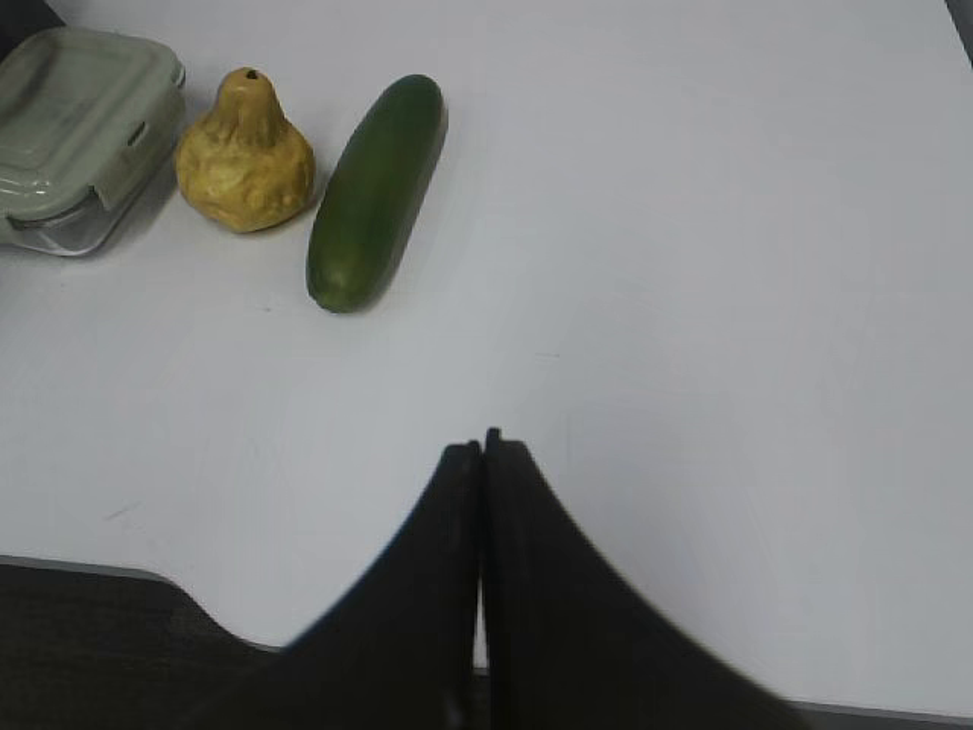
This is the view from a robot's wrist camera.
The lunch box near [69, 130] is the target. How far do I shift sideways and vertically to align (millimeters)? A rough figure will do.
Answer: 214 left / 8 up
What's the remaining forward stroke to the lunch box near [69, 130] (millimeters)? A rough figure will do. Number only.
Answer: 316
